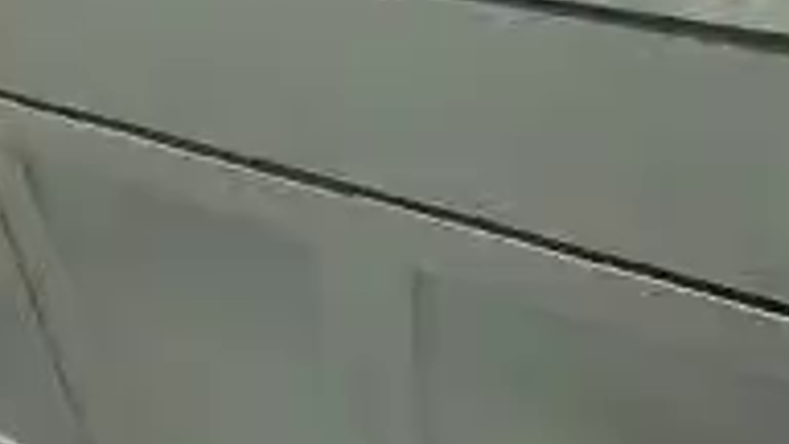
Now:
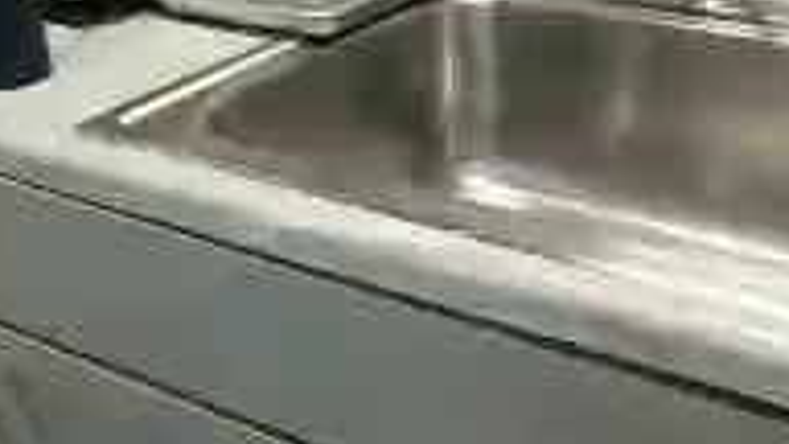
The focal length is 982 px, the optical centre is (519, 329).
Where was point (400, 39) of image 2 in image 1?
out of view
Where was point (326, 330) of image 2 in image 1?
[334, 37]
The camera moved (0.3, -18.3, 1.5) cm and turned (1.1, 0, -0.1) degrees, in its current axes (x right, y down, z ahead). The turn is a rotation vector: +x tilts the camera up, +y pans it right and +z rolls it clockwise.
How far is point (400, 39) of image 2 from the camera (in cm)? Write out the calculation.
In image 1: out of view, so can't triangulate
Depth by eye ≈ 94.1 cm
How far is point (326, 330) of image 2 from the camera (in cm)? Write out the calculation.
In image 1: (334, 37)
Lens distortion: small
With the camera's turn undone = (334, 37) rotated by (-1.1, 0, 0.1) degrees = (336, 57)
Disparity in y = 57 − 330 = -273 px
Pixels from centre = 57 − 329 = -272 px
Depth = (focal length × move down − pixels from centre × move ahead) / disparity = (982 × (-18.3) − (-272) × 1.5) / (-273) = (-17970.6 − (-408)) / (-273) = -17562.6 / (-273) = 64.3 cm
